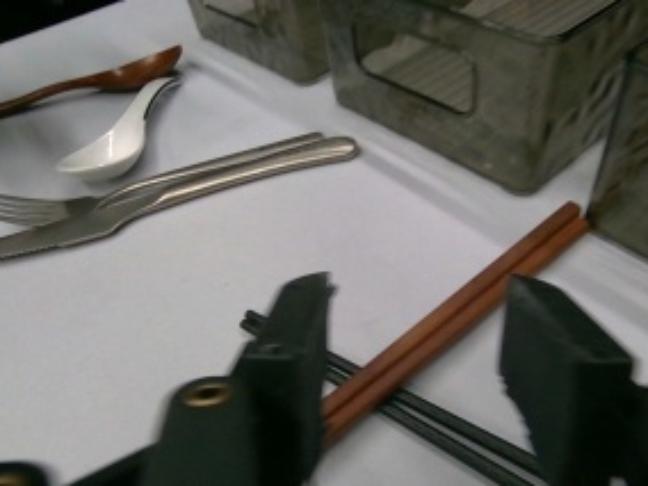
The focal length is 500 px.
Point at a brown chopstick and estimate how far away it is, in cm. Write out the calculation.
Location: (462, 311)
Edge pixels: (438, 308), (461, 336)
Size in the image = sqrt((461 - 438)^2 + (336 - 308)^2) = 36 px
Real size: about 1.4 cm
Depth = focal length * real size / size in the image = 500 * 1.4 / 36 = 19.4 cm
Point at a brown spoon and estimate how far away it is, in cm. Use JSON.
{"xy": [124, 78], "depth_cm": 35.7}
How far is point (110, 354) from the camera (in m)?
0.207
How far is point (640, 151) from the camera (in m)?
0.178
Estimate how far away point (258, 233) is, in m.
0.245
